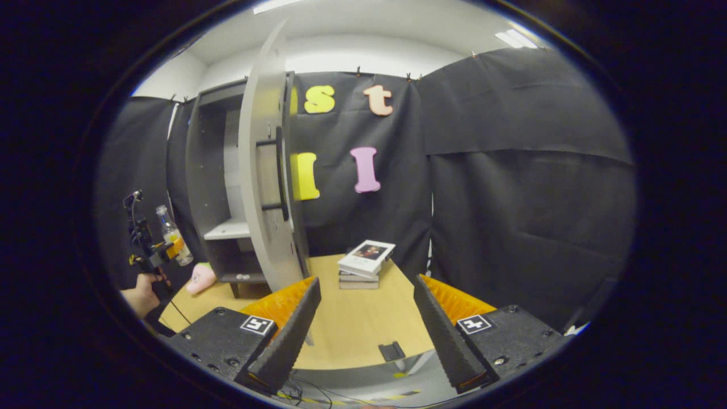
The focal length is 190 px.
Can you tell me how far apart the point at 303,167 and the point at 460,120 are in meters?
0.870

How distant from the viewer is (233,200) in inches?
26.20

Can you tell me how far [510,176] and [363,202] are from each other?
0.762 m

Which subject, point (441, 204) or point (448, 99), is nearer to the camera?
point (448, 99)

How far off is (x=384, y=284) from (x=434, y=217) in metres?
0.636

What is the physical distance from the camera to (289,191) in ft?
1.652

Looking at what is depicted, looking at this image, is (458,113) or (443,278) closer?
(458,113)

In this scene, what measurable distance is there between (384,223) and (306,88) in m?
1.071

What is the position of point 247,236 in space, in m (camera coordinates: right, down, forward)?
(-0.373, 0.097, 0.485)

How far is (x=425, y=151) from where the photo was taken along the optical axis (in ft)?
3.367

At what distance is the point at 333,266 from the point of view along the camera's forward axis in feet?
2.644

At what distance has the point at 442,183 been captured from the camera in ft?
3.203

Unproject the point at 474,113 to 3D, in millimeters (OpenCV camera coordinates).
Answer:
(513, -505, 626)

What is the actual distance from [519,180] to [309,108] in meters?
1.145

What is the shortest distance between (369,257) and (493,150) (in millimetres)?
740

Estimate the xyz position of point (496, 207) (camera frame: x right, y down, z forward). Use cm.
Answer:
(58.3, -0.7, 65.2)

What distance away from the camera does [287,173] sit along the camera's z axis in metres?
0.490

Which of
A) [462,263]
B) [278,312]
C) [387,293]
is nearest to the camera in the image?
[278,312]

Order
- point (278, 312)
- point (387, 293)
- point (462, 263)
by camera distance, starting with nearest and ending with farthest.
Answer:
point (278, 312)
point (387, 293)
point (462, 263)

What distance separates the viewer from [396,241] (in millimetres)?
1089

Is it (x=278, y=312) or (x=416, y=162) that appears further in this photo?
(x=416, y=162)

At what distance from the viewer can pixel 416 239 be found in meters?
1.114

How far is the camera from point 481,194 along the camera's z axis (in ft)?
2.373
